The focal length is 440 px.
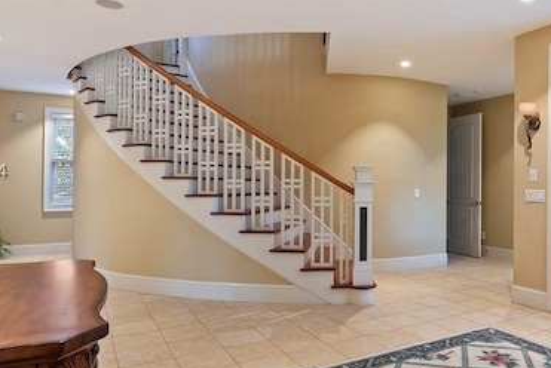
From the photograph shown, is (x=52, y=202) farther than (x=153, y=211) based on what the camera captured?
Yes

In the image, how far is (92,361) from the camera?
1.34 meters

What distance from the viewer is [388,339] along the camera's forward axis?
3322 millimetres

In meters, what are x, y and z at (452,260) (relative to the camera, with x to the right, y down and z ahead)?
(2.76, 1.19, 6.51)

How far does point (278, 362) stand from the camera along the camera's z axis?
3.01 metres

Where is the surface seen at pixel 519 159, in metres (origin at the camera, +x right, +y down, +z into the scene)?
(2.41, -0.24, 3.99)

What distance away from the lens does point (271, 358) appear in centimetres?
310

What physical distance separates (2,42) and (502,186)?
6.69m

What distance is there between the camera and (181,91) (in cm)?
489

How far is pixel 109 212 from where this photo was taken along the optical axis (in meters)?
5.48

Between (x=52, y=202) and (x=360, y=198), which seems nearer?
(x=360, y=198)

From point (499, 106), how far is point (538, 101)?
3.04m

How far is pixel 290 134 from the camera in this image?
5867mm

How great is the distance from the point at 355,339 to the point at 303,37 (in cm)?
402

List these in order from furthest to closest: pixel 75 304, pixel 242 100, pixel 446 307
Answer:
pixel 242 100 > pixel 446 307 > pixel 75 304

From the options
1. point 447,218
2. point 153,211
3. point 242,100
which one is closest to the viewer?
point 153,211

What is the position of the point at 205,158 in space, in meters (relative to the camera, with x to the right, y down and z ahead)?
(-0.72, -0.29, 5.06)

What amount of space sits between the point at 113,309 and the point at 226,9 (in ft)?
9.63

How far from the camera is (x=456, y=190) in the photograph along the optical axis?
713 centimetres

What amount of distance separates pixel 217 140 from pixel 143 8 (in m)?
1.42

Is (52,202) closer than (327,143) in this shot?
No

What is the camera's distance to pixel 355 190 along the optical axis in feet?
13.8

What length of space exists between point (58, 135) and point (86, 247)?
2951mm
